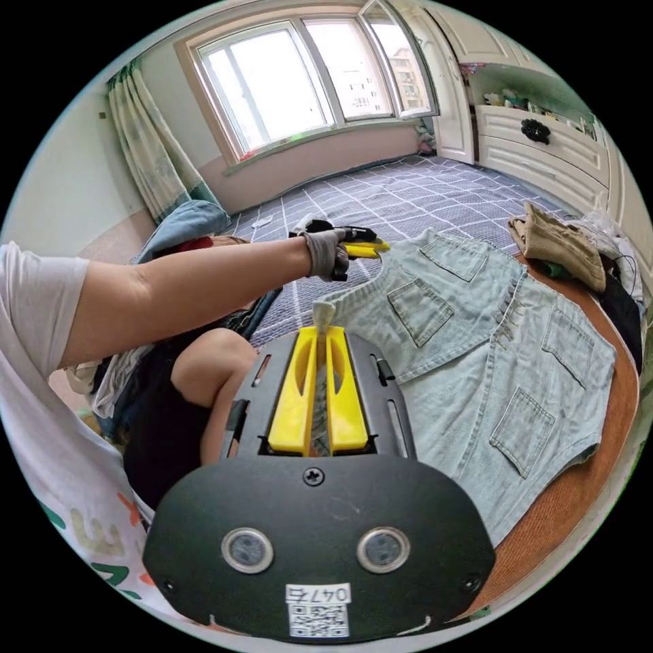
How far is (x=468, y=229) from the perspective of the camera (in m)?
0.418

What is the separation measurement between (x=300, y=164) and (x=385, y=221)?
1.044 m

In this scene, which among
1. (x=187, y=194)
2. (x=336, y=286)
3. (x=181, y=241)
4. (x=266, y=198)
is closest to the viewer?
(x=181, y=241)

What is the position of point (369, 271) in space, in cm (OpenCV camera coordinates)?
(9.1, -13.5, 40.3)

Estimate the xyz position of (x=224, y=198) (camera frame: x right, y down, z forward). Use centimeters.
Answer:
(-75.7, -96.8, 106.1)

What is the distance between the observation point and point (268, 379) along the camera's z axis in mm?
81

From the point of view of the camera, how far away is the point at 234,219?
3.769ft

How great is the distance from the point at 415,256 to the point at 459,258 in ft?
0.351

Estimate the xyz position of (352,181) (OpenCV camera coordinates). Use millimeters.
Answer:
(146, -928, 957)

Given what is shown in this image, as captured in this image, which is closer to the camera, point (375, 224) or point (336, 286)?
point (336, 286)

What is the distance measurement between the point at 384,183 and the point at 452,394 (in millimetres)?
1058

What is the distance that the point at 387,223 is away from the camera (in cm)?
52.6

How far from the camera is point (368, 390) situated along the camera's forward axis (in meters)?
0.077

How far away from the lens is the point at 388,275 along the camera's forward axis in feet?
1.235

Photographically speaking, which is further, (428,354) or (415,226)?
(415,226)

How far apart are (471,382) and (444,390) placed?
0.043 m

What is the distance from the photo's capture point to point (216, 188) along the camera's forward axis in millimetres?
993

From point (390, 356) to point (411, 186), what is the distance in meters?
0.910

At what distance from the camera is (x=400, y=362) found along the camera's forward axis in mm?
264

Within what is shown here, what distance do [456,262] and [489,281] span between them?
87mm

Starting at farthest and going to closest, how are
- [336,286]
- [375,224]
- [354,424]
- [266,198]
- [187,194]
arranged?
1. [266,198]
2. [187,194]
3. [375,224]
4. [336,286]
5. [354,424]

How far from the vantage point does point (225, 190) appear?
1028 millimetres

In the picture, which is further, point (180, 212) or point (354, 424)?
point (180, 212)
